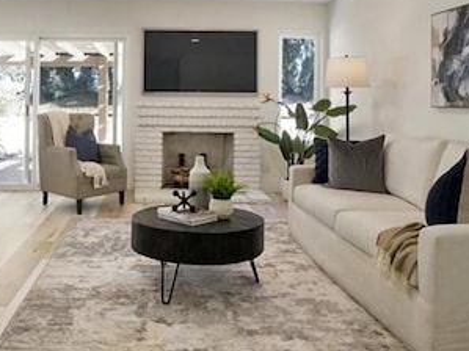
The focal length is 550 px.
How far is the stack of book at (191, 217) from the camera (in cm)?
334.7
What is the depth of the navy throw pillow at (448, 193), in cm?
263.9
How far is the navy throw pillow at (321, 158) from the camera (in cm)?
455.9
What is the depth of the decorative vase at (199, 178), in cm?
354.1
